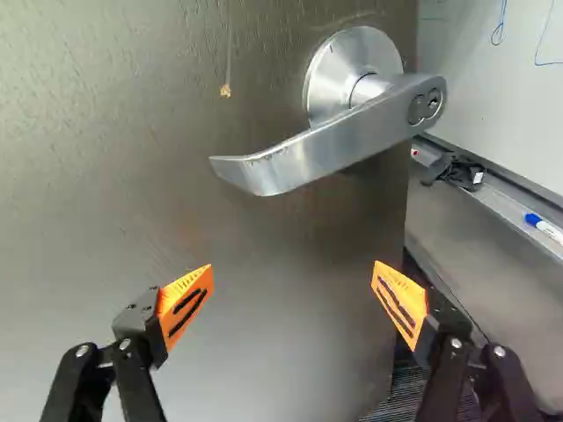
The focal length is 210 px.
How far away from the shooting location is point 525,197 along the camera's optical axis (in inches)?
16.64

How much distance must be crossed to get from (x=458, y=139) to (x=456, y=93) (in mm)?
115

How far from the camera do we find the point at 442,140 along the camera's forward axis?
62.1 centimetres

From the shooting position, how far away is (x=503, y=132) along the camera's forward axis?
0.441 m

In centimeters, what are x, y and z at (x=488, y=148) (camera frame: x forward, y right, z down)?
(48.6, 47.2, -17.0)

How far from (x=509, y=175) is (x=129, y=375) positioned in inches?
26.51

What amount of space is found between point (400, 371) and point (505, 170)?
726mm

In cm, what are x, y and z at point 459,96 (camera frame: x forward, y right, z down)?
(52.6, 43.7, -31.7)

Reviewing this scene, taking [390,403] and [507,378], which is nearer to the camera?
[507,378]

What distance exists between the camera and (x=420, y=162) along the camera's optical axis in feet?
2.131

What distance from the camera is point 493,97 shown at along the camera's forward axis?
0.441 m

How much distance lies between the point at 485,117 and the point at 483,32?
17.2 centimetres

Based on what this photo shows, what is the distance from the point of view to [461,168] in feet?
1.746

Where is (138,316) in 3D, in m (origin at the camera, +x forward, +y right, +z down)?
(0.110, -0.079, 0.050)

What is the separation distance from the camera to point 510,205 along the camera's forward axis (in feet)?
1.433

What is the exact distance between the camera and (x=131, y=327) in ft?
0.339

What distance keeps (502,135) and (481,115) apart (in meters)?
0.074

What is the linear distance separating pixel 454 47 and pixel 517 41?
6.70 inches

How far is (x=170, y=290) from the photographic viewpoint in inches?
5.42
